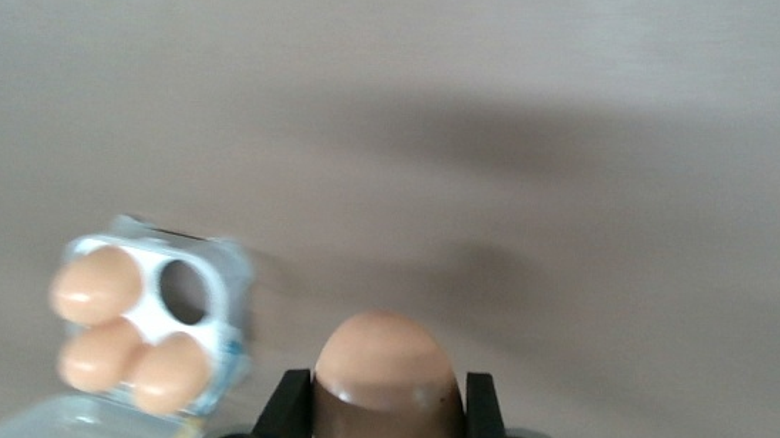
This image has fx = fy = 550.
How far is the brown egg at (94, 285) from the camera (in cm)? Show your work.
Physical size ≈ 3.8 cm
Edge pixels: (80, 257), (111, 319)
Size in the image = √((111 − 80)² + (319 − 257)²) = 69 px
Distance = focal length × physical size ÷ size in the image = 550 × 3.8 ÷ 69 = 30.3 cm
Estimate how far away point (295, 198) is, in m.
0.315
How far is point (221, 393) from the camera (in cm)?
32.3
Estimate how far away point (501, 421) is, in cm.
13.1
